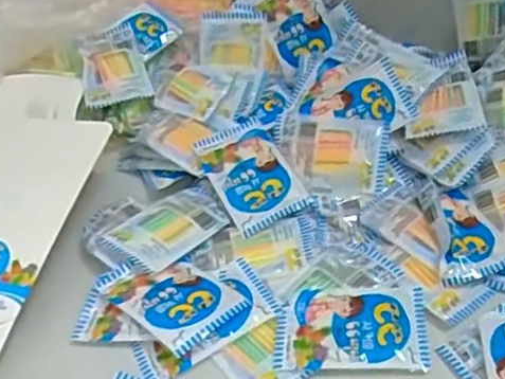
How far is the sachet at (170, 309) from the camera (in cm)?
45.9
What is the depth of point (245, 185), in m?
0.538
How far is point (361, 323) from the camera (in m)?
0.434
